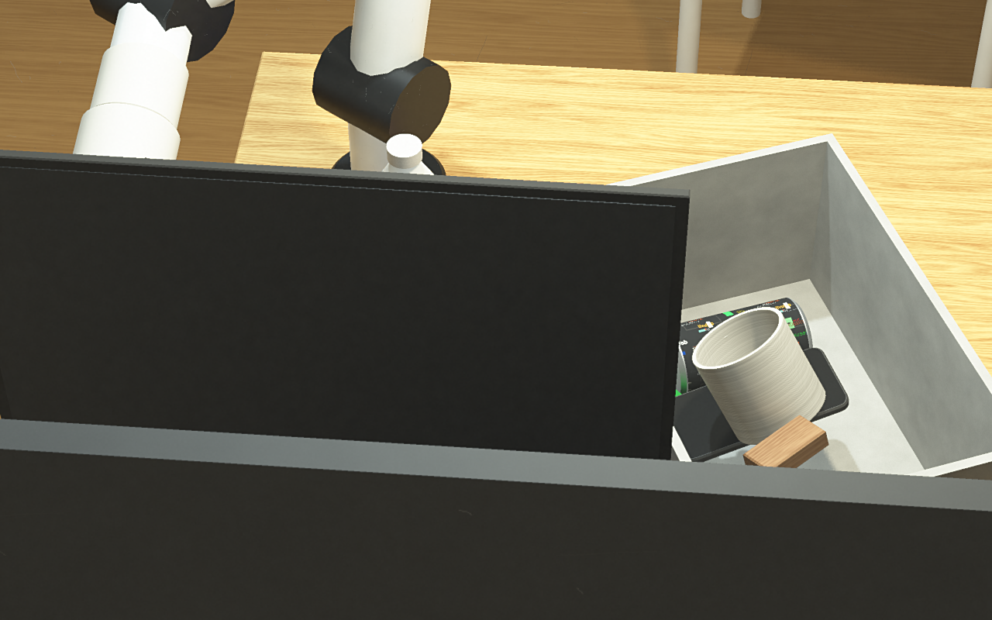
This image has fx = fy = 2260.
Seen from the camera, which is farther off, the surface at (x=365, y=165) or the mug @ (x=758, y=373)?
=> surface at (x=365, y=165)
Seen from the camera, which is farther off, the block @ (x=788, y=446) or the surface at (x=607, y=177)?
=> surface at (x=607, y=177)
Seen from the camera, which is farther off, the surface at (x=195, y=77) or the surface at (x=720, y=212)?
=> surface at (x=195, y=77)
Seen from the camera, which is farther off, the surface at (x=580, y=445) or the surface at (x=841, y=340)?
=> surface at (x=841, y=340)
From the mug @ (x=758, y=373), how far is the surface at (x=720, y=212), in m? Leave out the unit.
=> 0.25
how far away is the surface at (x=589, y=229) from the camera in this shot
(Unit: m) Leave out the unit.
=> 1.51
